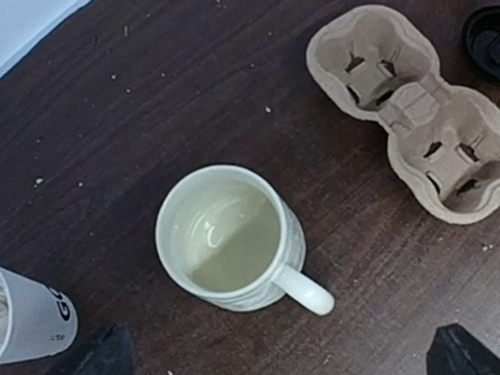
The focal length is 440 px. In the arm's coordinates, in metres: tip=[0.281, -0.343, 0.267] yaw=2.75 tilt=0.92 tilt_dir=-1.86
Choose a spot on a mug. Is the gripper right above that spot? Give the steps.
Mug: at (229, 238)
Going straight down, the gripper lands at: (323, 342)
Gap right in the picture ~ -0.075 m
Gap up in the picture ~ 0.085 m
Picture right, in the arm's axes = (cos(yaw), sin(yaw)) = (cos(2.75), sin(2.75)) = (-0.924, 0.382)
Picture up, in the arm's axes = (-sin(yaw), cos(yaw)) = (-0.382, -0.924)
Move = gap right * picture right + gap up * picture up = -0.075 * (-0.924, 0.382) + 0.085 * (-0.382, -0.924) = (0.037, -0.107) m
New position = tip + move = (0.281, -0.343) + (0.037, -0.107) = (0.318, -0.450) m
Distance to move = sqrt(0.037**2 + (-0.107)**2) = 0.113 m
Lined up (within 0.02 m)? 0.113 >= 0.02, so no
